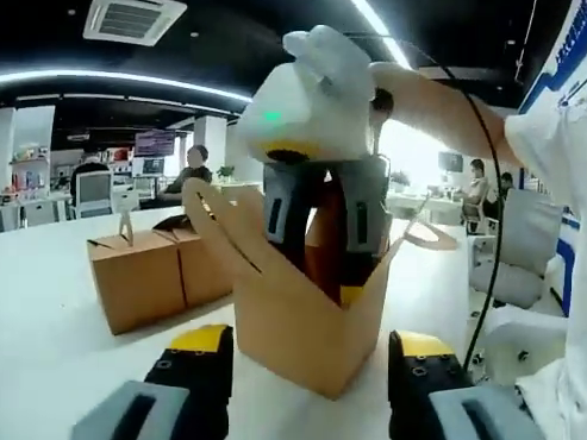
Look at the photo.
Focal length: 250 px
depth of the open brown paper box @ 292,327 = 15 cm
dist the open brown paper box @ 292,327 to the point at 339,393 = 7 cm
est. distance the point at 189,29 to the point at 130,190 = 206 cm
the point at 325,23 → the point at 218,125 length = 407 cm
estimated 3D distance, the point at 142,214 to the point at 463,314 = 104 cm
